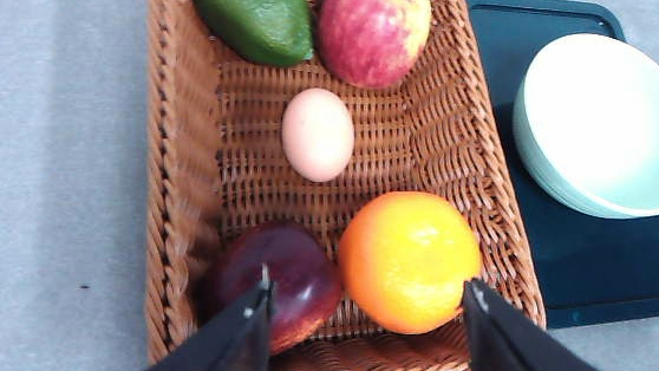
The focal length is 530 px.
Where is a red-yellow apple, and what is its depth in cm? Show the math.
Position in the image: (373, 28)
Edges: (321, 7), (422, 46)
Size in the image = sqrt((422 - 321)^2 + (46 - 7)^2) = 108 px
True size ≈ 6.7 cm
Distance = focal length * true size / size in the image = 530 * 6.7 / 108 = 32.9 cm
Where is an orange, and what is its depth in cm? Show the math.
Position in the image: (408, 249)
Edges: (364, 309), (456, 210)
Size in the image = sqrt((456 - 364)^2 + (309 - 210)^2) = 135 px
True size ≈ 7.3 cm
Distance = focal length * true size / size in the image = 530 * 7.3 / 135 = 28.7 cm
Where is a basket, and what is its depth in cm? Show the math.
Position in the image: (221, 176)
Edges: (148, 134), (488, 102)
Size in the image = sqrt((488 - 148)^2 + (134 - 102)^2) = 342 px
True size ≈ 19.9 cm
Distance = focal length * true size / size in the image = 530 * 19.9 / 342 = 30.8 cm
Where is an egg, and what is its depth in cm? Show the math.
Position in the image: (318, 127)
Edges: (317, 89), (317, 181)
Size in the image = 181 - 89 = 92 px
True size ≈ 5.7 cm
Distance = focal length * true size / size in the image = 530 * 5.7 / 92 = 32.8 cm
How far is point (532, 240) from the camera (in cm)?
38.1
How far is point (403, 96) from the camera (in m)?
0.385
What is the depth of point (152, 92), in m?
0.277
